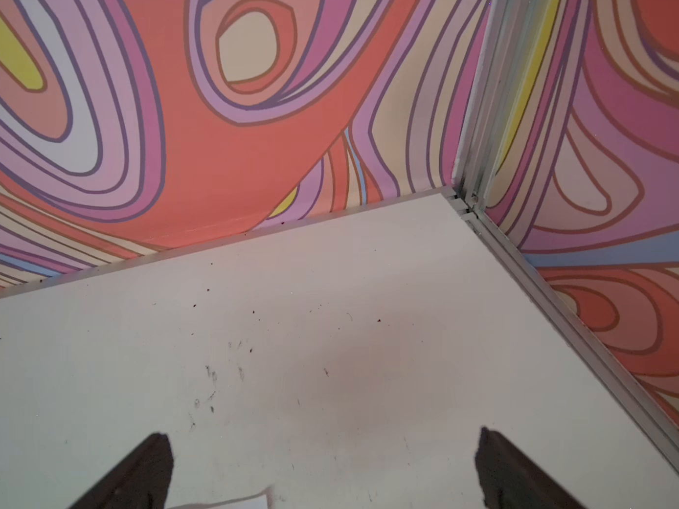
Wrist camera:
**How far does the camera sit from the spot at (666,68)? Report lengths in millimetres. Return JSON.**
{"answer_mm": 248}

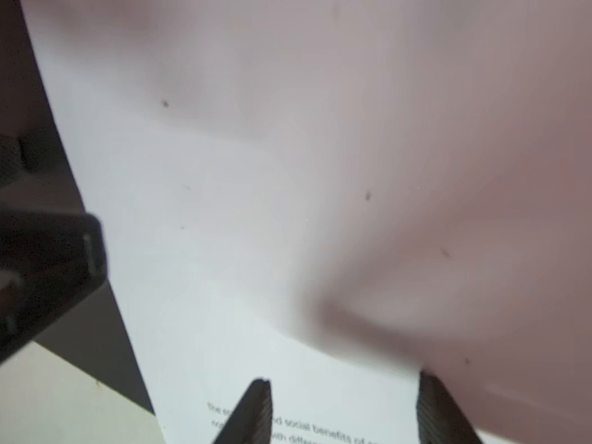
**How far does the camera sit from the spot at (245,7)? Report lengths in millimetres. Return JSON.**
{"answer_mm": 83}

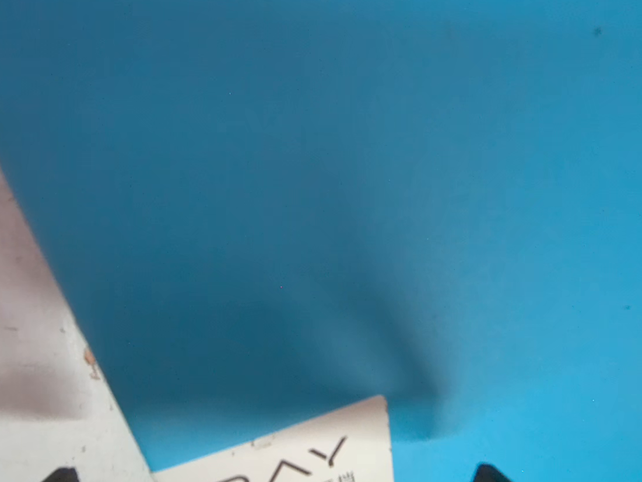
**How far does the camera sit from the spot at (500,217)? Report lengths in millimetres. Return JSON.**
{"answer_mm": 87}

